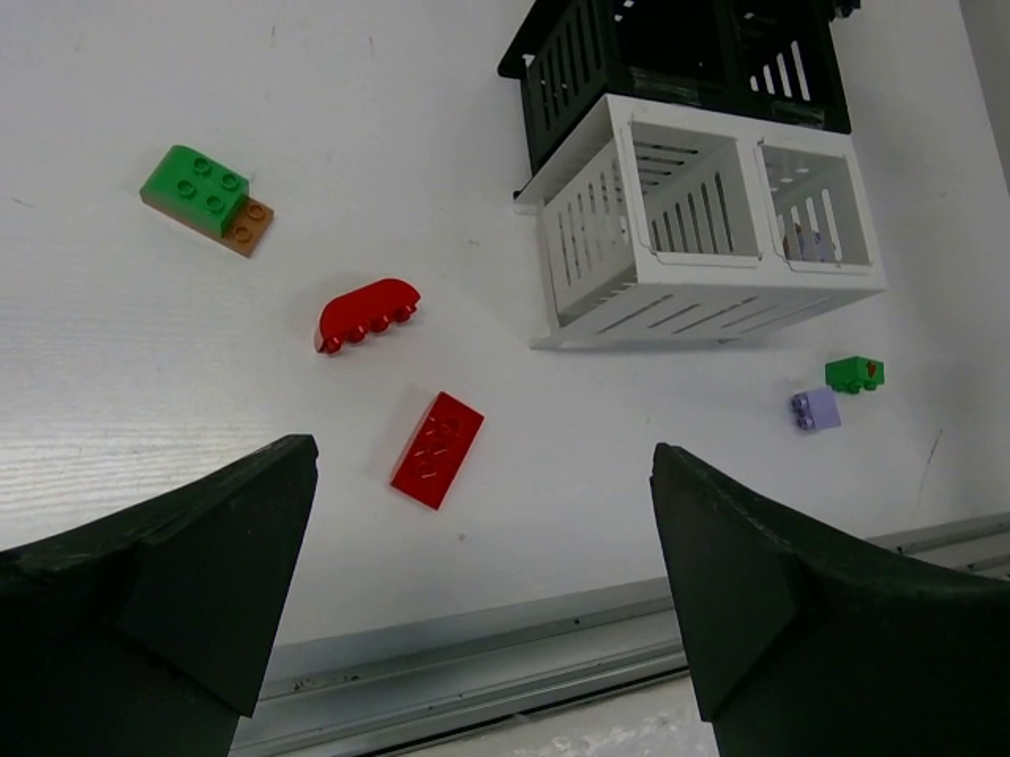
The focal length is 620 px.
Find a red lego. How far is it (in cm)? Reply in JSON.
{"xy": [430, 466], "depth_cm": 35.7}
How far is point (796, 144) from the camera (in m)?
0.37
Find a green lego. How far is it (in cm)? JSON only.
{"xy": [191, 188], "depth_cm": 32.9}
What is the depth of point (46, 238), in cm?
32.4
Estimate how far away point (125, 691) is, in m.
0.08
